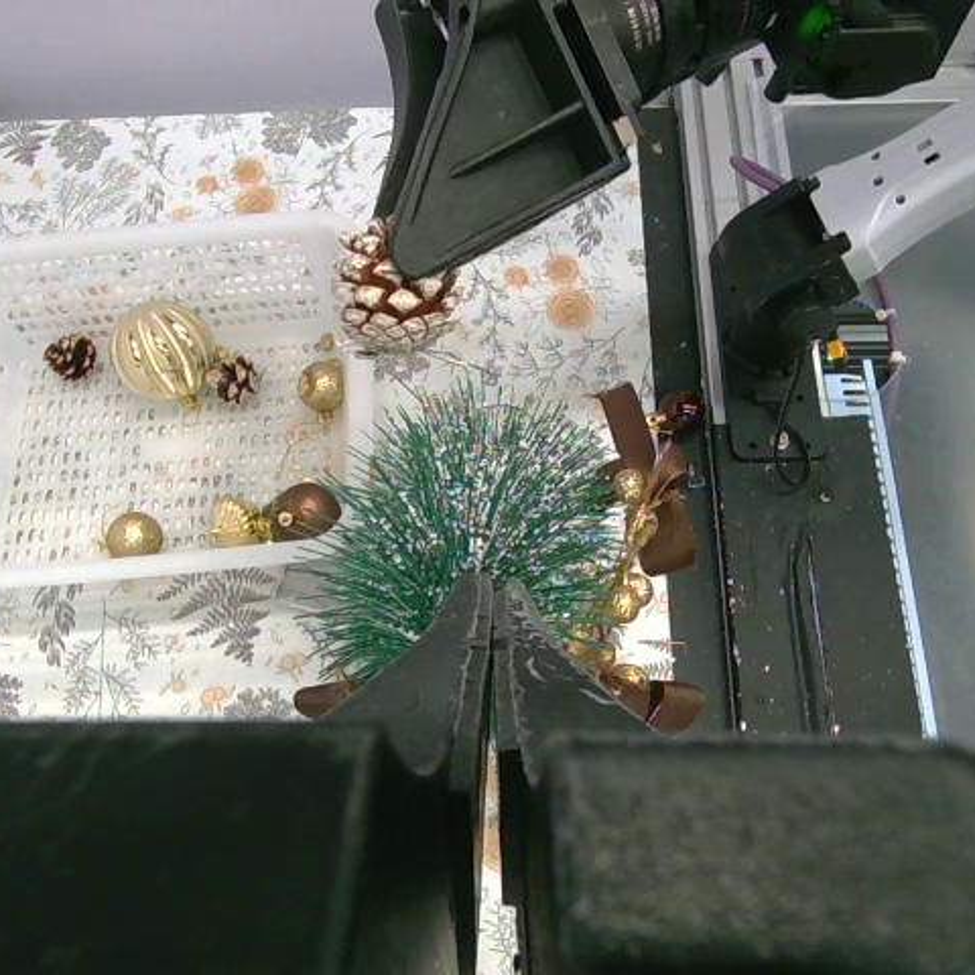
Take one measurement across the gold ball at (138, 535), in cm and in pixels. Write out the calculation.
Physical size ~ 3.8 cm
Opposite edges: (106, 535), (163, 535)
Apparent size = 163 - 106 = 57 px
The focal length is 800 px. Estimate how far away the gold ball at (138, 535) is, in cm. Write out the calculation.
Depth = focal length * physical size / apparent size = 800 * 3.8 / 57 = 53.3 cm
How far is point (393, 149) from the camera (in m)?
0.289
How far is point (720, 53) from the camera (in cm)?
30.9
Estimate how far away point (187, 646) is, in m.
0.569
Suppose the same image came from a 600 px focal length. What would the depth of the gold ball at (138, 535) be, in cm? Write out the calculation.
Depth = focal length * physical size / apparent size = 600 * 3.8 / 57 = 40.0 cm
